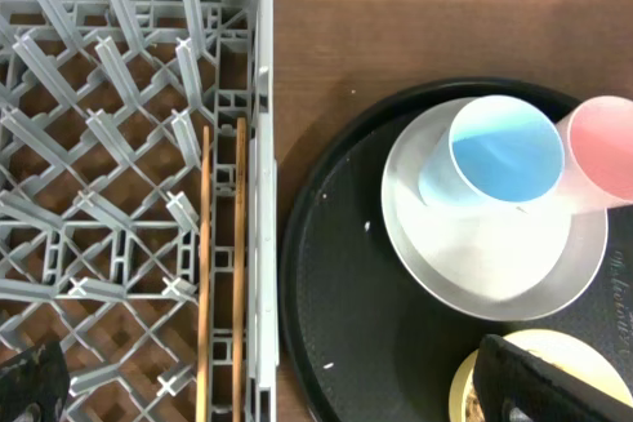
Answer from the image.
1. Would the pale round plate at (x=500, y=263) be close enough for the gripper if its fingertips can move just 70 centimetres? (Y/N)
Y.
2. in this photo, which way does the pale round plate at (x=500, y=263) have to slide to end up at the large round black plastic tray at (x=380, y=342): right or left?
Left.
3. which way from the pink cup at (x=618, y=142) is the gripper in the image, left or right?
Left.
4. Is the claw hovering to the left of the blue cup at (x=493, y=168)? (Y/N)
Y.
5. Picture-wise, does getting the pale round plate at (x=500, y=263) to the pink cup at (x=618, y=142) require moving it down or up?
Up.
